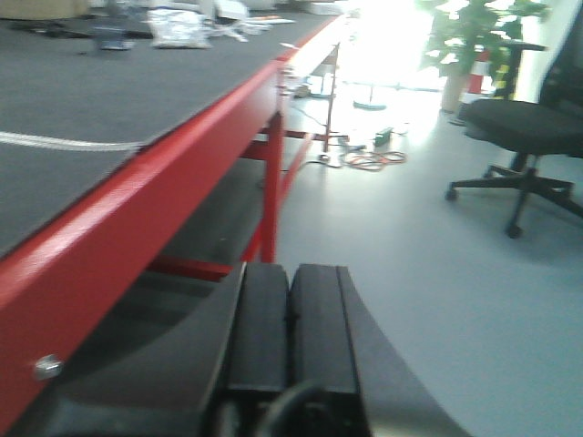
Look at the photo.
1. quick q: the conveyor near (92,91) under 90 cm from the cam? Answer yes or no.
yes
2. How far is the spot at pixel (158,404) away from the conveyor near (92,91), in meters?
0.747 m
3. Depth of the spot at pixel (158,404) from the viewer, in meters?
0.062 m
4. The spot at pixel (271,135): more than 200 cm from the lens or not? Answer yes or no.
no
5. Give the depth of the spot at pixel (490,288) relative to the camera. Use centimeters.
161.5 cm
